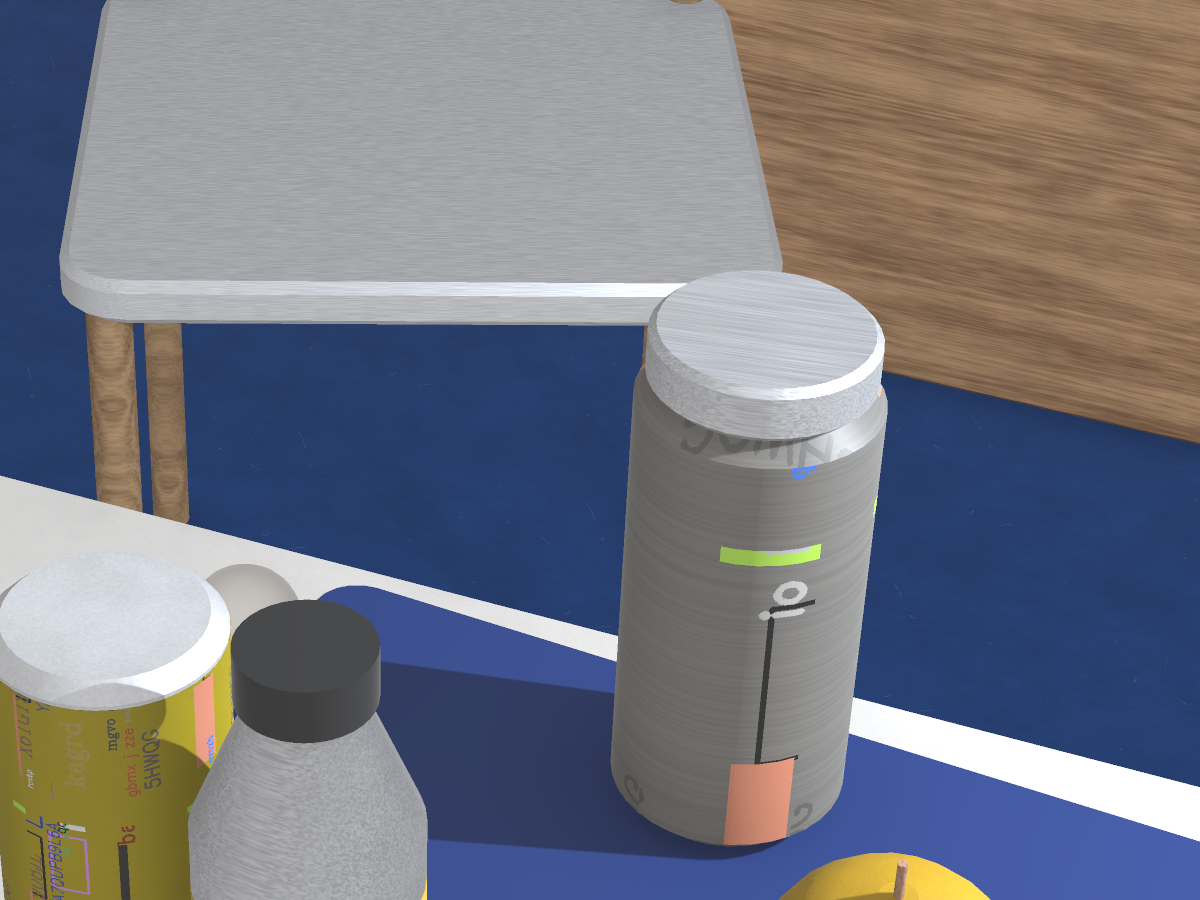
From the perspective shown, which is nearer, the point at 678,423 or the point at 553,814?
the point at 678,423

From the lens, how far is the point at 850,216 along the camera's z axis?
2478 millimetres

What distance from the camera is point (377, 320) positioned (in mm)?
1767

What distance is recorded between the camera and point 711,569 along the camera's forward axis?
0.720 m

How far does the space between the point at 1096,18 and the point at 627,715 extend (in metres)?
1.638

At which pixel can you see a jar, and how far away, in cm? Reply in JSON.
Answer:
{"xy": [746, 554], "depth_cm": 71.5}

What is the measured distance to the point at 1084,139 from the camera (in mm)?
2365

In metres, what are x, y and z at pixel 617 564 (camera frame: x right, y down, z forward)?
(0.014, 0.090, 2.306)

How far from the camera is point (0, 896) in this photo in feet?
2.457

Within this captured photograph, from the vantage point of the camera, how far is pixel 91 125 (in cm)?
190.1

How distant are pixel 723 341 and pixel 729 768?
117 mm

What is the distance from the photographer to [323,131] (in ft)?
6.262

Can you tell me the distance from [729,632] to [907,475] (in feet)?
5.612

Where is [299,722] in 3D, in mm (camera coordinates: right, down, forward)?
(-59, 54, 583)

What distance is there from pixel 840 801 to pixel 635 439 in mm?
131

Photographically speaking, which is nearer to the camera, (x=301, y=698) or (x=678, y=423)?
(x=301, y=698)

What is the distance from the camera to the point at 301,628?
1.953 ft

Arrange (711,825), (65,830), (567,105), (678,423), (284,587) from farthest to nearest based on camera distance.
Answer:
(567,105)
(284,587)
(711,825)
(678,423)
(65,830)
